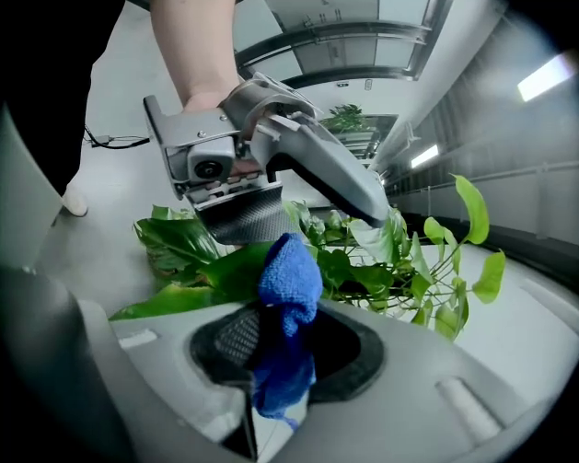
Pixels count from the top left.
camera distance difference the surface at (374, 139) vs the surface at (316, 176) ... 127.1 inches.
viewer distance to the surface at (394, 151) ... 136.1 inches.
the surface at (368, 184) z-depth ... 2.9 inches.
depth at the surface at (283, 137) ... 3.2 inches.
